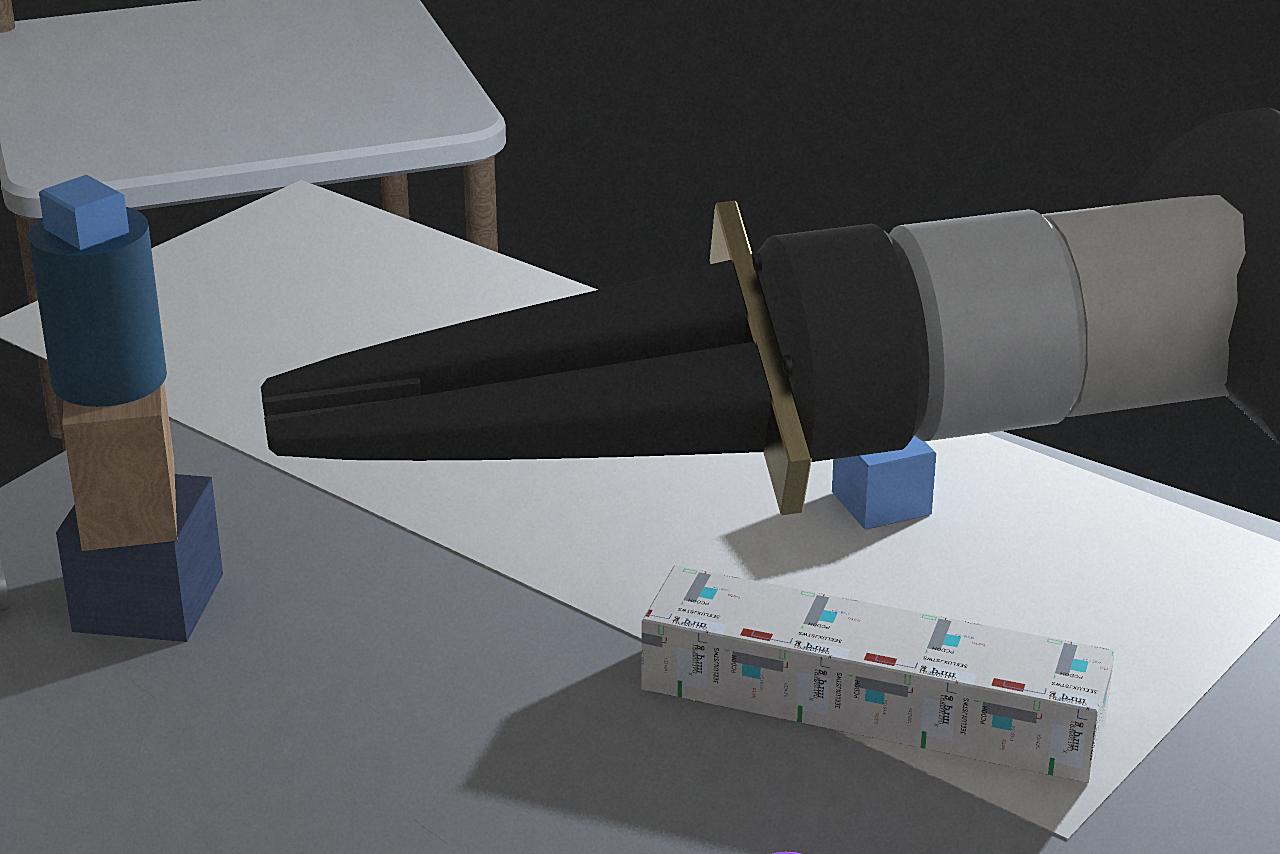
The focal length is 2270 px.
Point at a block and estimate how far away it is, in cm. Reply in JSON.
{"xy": [84, 212], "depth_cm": 92.3}
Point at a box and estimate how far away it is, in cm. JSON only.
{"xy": [878, 671], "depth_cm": 93.7}
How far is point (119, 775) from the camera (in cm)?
93.8
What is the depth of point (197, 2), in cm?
227.8
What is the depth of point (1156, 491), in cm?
112.3
